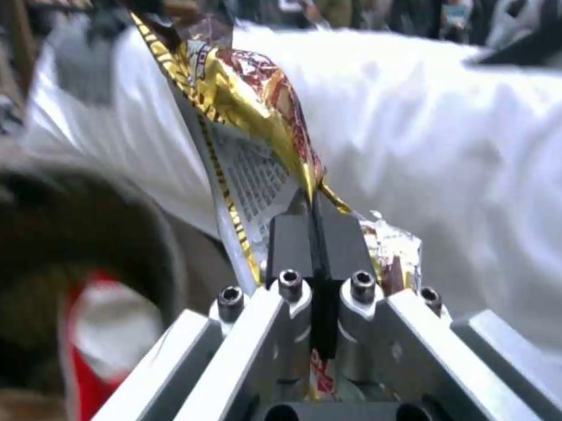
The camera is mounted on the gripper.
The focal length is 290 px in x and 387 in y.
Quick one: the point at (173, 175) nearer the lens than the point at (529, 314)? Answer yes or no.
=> No
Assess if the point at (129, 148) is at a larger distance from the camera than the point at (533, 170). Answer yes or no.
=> Yes
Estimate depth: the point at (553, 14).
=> Roughly 27.3 centimeters from the viewpoint.
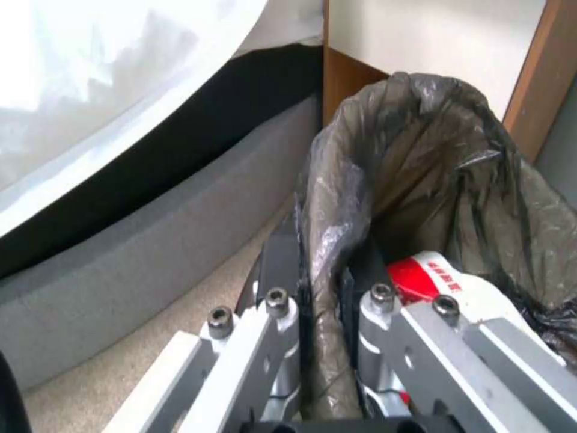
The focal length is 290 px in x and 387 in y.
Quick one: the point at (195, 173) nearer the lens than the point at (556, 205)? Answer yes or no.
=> No
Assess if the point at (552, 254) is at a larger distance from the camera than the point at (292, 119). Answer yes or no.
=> No
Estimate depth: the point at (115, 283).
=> Roughly 59.5 centimeters from the viewpoint.
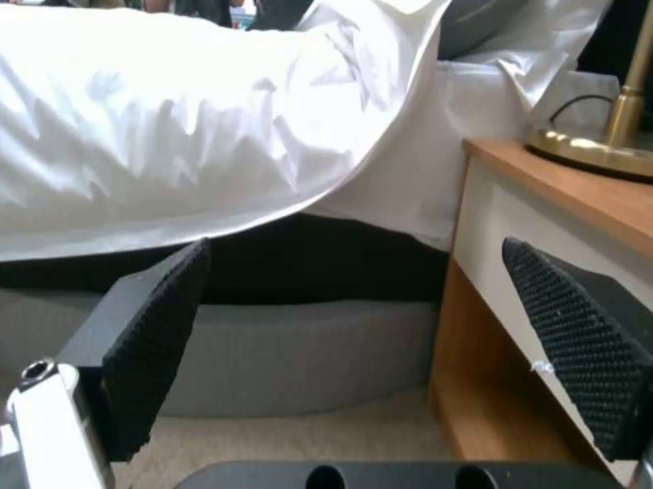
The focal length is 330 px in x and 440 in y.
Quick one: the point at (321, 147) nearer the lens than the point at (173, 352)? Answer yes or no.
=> No
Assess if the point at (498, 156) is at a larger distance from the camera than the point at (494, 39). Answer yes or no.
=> No
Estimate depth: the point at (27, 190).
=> Roughly 49.5 centimeters from the viewpoint.
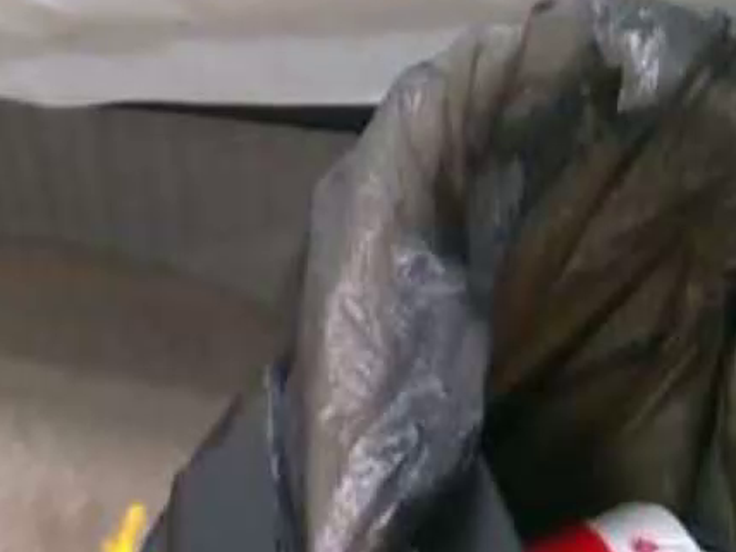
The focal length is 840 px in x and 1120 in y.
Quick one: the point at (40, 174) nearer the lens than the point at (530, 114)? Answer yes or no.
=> No
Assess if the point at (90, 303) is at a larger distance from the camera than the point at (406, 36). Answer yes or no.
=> Yes
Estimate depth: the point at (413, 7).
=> Roughly 47.4 centimeters from the viewpoint.
